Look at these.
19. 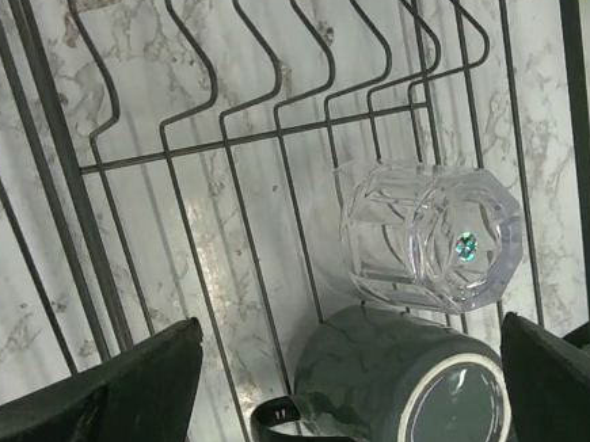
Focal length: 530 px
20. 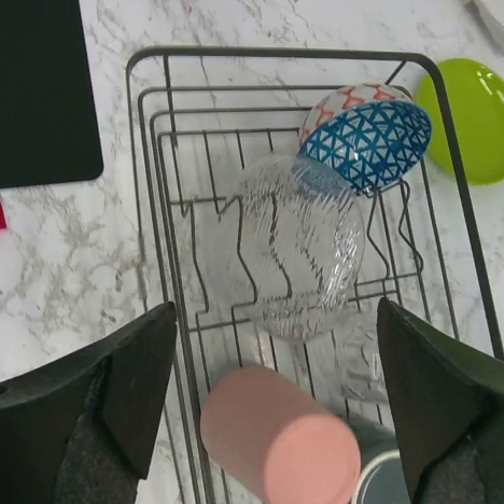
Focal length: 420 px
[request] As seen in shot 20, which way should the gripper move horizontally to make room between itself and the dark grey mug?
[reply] left
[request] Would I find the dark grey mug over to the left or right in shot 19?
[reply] right
